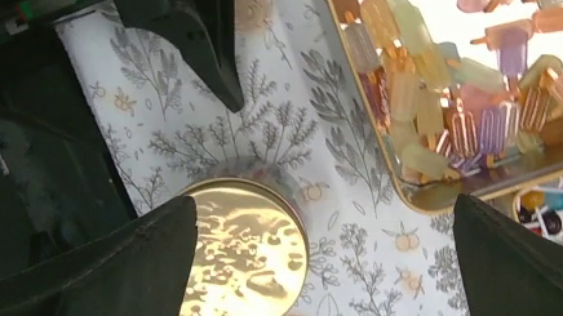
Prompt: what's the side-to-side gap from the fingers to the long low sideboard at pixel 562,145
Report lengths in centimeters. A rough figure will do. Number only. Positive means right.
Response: long low sideboard not found

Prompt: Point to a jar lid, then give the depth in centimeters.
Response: 239,256, 26 centimeters

